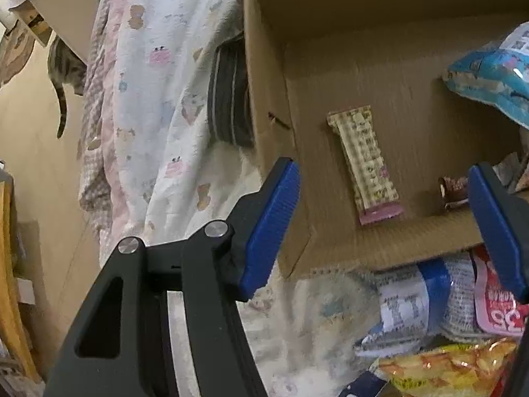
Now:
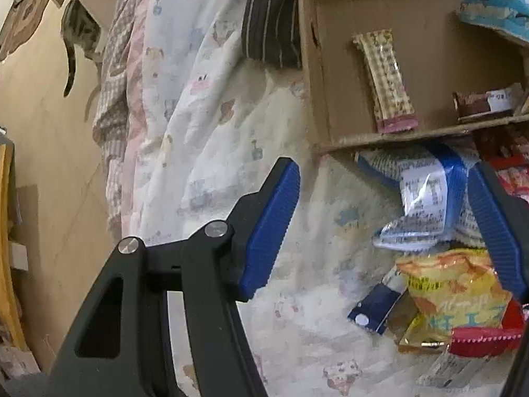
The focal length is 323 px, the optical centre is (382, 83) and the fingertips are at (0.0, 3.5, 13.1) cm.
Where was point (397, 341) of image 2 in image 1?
out of view
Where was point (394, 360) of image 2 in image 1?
out of view
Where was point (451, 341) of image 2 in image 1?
out of view
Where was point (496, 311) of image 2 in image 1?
out of view
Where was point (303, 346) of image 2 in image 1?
out of view
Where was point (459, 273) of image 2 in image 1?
[442, 371]
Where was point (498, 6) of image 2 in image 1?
[491, 78]
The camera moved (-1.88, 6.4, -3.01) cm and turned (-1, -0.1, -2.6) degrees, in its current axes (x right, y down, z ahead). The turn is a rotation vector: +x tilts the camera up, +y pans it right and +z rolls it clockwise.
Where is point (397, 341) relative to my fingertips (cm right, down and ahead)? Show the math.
Same point in image 1: out of view, so can't triangulate
Estimated depth ~ 18.4 cm
Right of the camera ~ 1.1 cm
Down from the camera ~ 19.2 cm
From the fingertips = (right, down, depth) - fingertips = (1.1, 19.2, 18.4) - (0.0, 3.5, 13.1) = (1.1, 15.7, 5.3) cm
Between the fingers? no
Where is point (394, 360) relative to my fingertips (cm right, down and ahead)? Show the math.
Same point in image 1: out of view, so can't triangulate
Estimated depth ~ 17.5 cm
Right of the camera ~ 0.9 cm
Down from the camera ~ 20.8 cm
From the fingertips = (right, down, depth) - fingertips = (0.9, 20.8, 17.5) - (0.0, 3.5, 13.1) = (0.9, 17.3, 4.4) cm
Between the fingers? no
